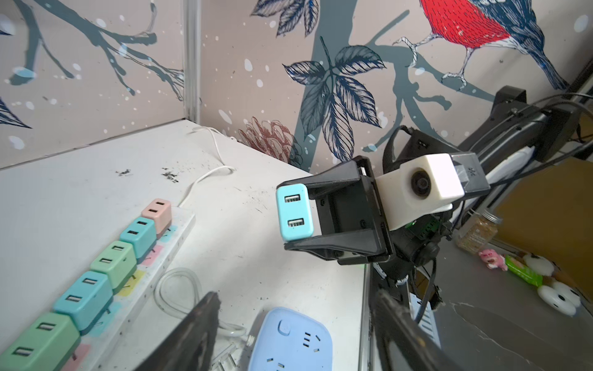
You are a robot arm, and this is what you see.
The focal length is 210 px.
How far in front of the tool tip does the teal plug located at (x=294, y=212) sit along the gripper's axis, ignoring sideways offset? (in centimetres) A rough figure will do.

Approx. 7 cm.

